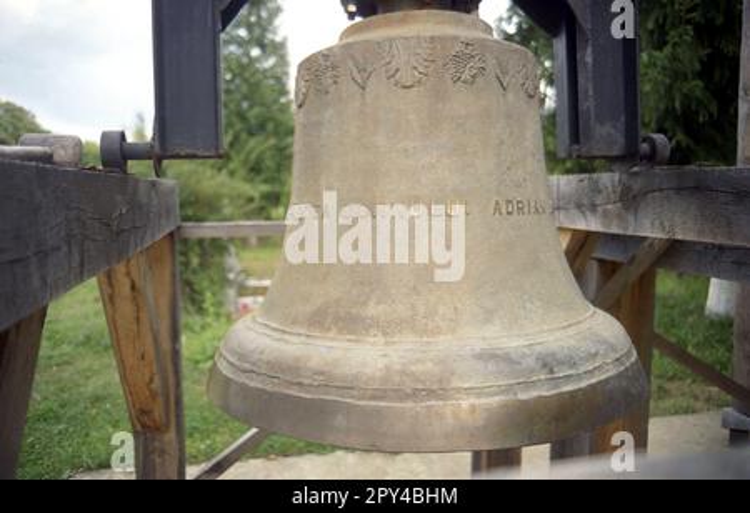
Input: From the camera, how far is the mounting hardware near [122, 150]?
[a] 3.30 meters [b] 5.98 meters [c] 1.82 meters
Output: c
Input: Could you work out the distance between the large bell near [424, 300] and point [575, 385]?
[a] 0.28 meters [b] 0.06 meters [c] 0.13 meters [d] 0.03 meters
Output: a
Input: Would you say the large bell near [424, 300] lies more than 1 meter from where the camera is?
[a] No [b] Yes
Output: b
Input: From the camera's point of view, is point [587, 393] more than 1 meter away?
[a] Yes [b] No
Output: a
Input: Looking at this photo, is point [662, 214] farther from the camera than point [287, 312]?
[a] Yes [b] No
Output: a
